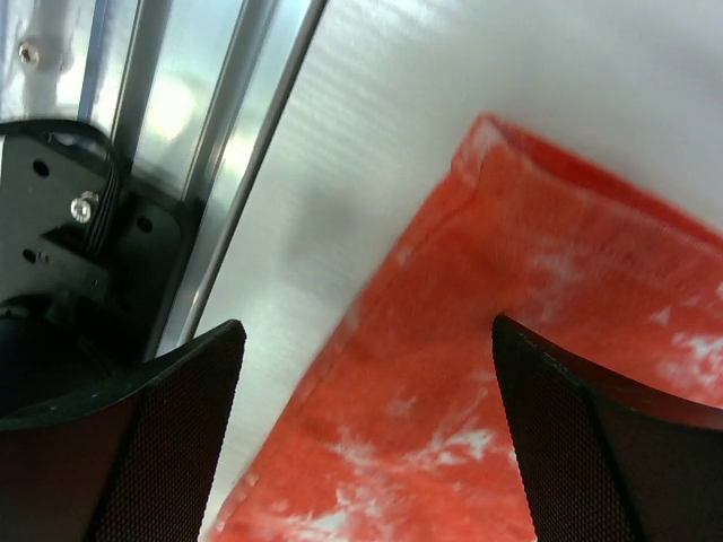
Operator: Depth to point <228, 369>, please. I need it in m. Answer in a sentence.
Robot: Point <228, 369> sits 0.134 meters from the camera.
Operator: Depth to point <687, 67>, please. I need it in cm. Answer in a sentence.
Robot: From where the picture was taken, point <687, 67> is about 11.8 centimeters away.
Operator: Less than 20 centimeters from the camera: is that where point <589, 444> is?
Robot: Yes
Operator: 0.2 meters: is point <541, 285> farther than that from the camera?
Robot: No
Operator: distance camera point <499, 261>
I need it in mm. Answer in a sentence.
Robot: Relative to the camera, point <499, 261> sits at a depth of 145 millimeters.
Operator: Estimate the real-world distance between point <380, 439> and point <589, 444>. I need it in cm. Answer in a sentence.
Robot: The distance separating point <380, 439> and point <589, 444> is roughly 12.3 centimeters.
